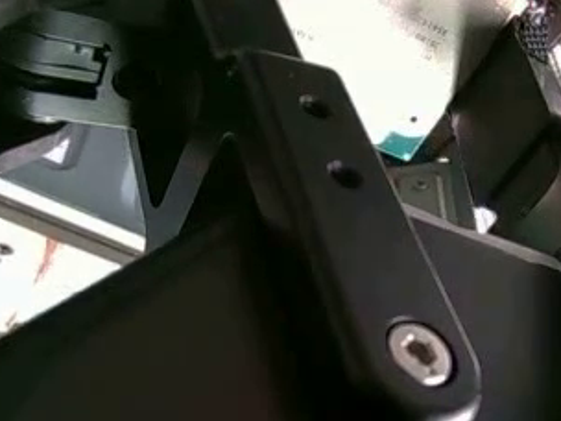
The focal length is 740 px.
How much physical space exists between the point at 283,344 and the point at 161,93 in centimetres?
6.4

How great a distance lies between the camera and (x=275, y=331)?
2.99 inches

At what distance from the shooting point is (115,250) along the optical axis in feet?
0.981

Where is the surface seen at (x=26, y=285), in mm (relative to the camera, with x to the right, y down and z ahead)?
(-177, 54, 542)

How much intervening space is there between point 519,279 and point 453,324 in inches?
1.07

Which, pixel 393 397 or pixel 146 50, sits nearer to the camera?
pixel 393 397

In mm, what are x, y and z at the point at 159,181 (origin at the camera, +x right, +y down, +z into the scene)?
(-20, -4, 126)

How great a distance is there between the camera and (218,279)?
79 millimetres

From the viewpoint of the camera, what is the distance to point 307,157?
0.276 ft

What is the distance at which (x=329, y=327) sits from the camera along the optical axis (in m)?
0.068

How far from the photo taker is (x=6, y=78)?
0.402 ft

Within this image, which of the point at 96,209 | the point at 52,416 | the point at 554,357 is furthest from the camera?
the point at 96,209

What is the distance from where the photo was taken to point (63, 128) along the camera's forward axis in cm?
13.4

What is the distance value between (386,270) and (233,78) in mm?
36

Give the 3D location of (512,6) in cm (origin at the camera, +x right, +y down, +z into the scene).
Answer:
(4.9, -4.3, 15.4)

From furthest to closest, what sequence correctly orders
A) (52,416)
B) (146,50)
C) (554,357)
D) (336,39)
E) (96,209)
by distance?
1. (96,209)
2. (336,39)
3. (146,50)
4. (554,357)
5. (52,416)

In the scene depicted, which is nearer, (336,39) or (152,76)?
(152,76)

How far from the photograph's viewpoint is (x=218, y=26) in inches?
4.25

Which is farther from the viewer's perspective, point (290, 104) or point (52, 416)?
point (290, 104)

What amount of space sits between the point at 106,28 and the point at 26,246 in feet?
1.353

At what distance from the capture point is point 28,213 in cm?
28.6
